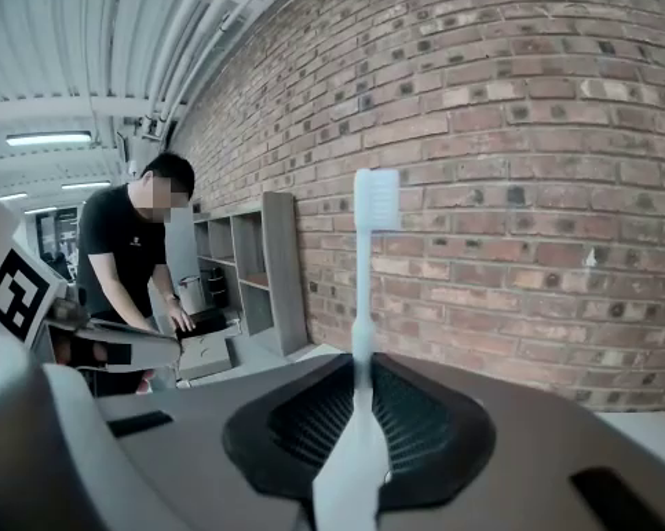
What's the difference between how far the spot at (326, 290) is and how far the spot at (448, 101) is from the camera? I need it in cm.
Answer:
by 38.1 centimeters
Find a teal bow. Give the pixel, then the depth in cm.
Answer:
No teal bow in view, so I can't say.
What is the distance between the camera and the white toothbrush? I need it in cm.
Answer:
Maybe 10.2 centimeters.
